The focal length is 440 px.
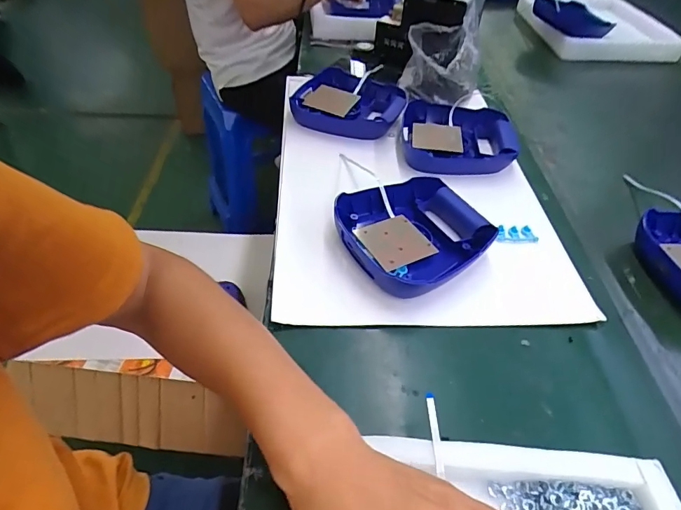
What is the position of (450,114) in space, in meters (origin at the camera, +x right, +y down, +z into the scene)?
(0.195, -0.248, 0.773)

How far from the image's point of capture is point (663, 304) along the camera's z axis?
0.54 m

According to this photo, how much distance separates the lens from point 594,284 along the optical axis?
0.54 m

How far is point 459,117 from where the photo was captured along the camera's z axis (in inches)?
30.72

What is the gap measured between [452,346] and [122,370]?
68.8 cm

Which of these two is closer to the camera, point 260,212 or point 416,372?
point 416,372

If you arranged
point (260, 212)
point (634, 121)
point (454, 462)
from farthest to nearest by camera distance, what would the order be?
point (260, 212)
point (634, 121)
point (454, 462)

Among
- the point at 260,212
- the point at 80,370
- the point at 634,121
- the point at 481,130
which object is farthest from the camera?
the point at 260,212

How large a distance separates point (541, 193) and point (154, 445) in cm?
86.9

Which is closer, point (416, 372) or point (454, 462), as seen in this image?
point (454, 462)

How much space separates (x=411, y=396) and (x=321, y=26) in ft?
3.51

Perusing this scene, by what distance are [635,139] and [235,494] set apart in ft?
3.99

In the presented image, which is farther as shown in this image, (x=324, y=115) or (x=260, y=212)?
(x=260, y=212)

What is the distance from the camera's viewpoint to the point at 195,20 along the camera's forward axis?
1.04 m

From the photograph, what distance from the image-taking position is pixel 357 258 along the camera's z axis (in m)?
0.53

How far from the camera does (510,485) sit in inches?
13.95

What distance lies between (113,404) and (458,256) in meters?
0.76

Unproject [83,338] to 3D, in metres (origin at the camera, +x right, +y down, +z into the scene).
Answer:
(-0.498, 0.161, 0.848)

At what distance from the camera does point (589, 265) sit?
1.838 ft

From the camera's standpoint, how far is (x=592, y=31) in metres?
1.03

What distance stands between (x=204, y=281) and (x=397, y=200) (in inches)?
12.15

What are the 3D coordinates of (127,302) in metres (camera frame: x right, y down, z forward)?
(-0.189, 0.043, 0.390)

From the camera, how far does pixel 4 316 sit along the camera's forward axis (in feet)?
0.94
